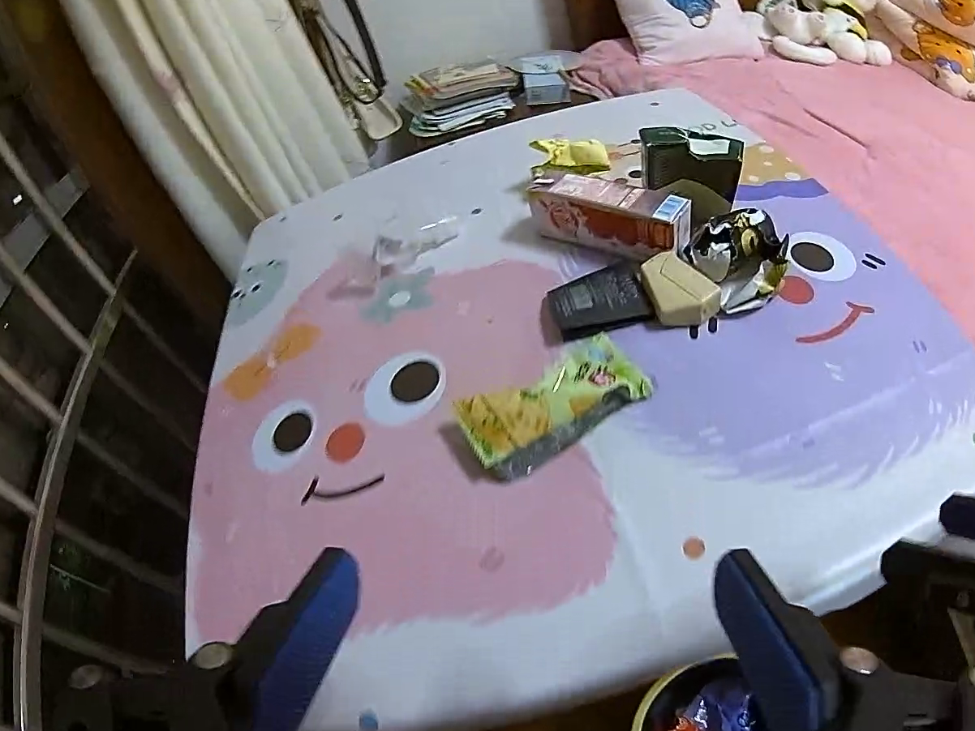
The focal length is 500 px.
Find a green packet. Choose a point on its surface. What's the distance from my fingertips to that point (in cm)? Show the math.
Where the fingertips would meet: at (528, 550), depth ~ 13.1 cm
Green packet: at (552, 412), depth ~ 30.8 cm
Ahead = object depth - fingertip depth = 30.8 - 13.1 = 17.7 cm
Right of the fingertips ~ 1.5 cm
Down from the fingertips ~ -4.0 cm
Total distance = sqrt(ahead**2 + right**2 + down**2) = sqrt(17.7**2 + 1.5**2 + (-4.0)**2) = 18.2 cm
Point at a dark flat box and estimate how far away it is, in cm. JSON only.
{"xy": [592, 299], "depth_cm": 35.6}
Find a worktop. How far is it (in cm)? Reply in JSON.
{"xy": [857, 522], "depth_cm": 24.4}
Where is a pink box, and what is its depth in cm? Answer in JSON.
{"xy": [597, 209], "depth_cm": 36.7}
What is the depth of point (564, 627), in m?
0.254
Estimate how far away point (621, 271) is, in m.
0.369
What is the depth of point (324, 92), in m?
0.708
